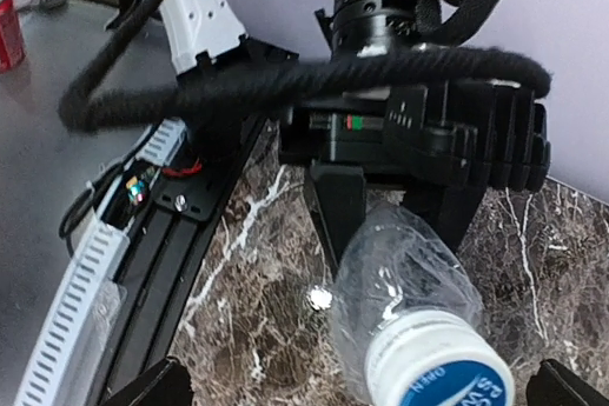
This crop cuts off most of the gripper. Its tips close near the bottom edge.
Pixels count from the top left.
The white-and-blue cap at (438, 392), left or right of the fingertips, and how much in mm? right by 17 millimeters
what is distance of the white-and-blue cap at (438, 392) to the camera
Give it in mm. approx. 79 millimeters
